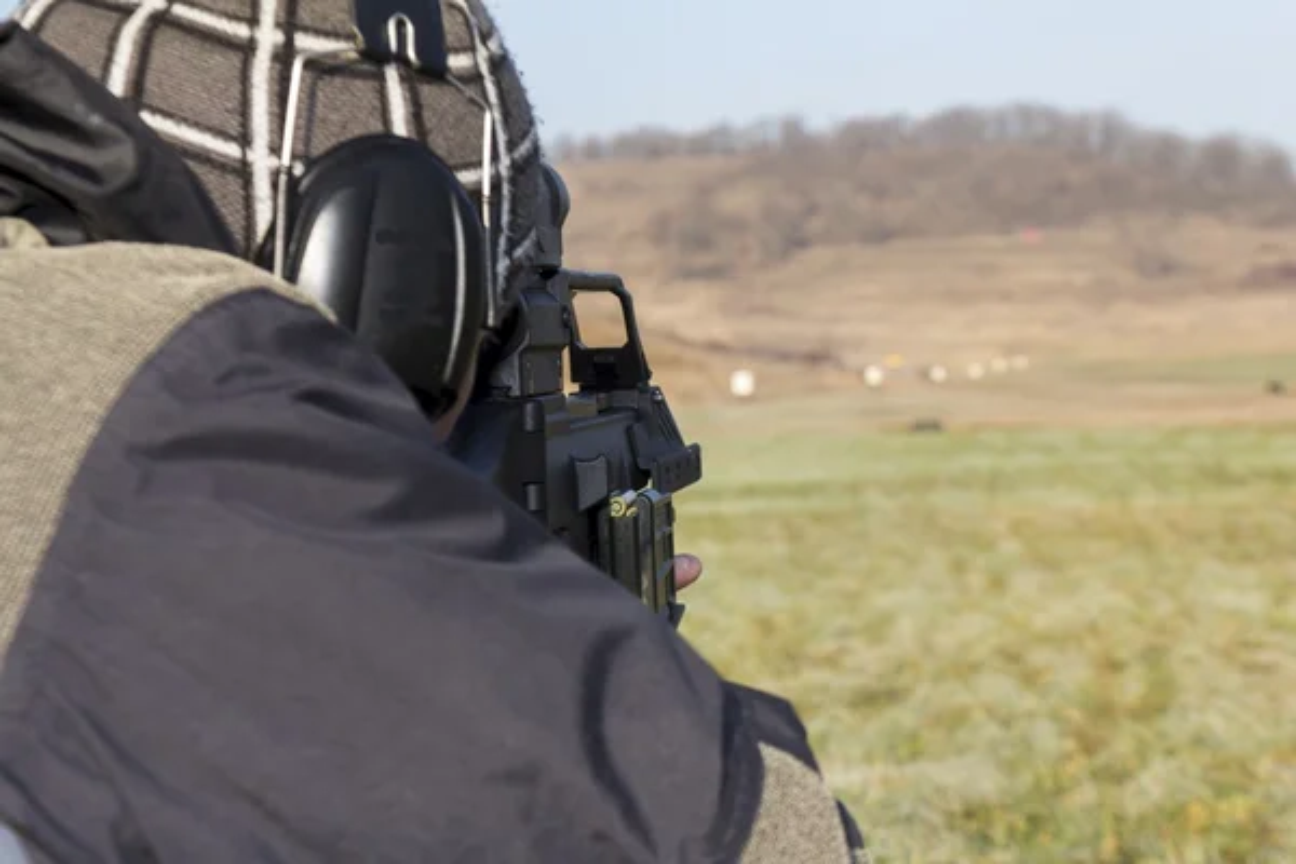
Input: How far into the scene is the earmuff ear cup at (394, 258), counting from the camera?
Output: Approximately 38.5 inches.
Input: Work out how far the black rifle at (579, 430) is from the earmuff ear cup at (394, 258).
Output: Approximately 17.3 inches.
Input: What's the z-distance of the black rifle at (579, 430) from the camera?
Output: Approximately 55.4 inches.
Input: closer to camera: the point at (402, 316) or the point at (65, 603)?
Output: The point at (65, 603).
Input: Which is closer: the point at (243, 703), the point at (199, 1)?
Output: The point at (243, 703).
Input: Now find how far the point at (402, 316) is from the point at (199, 1).
Output: Approximately 5.3 inches.
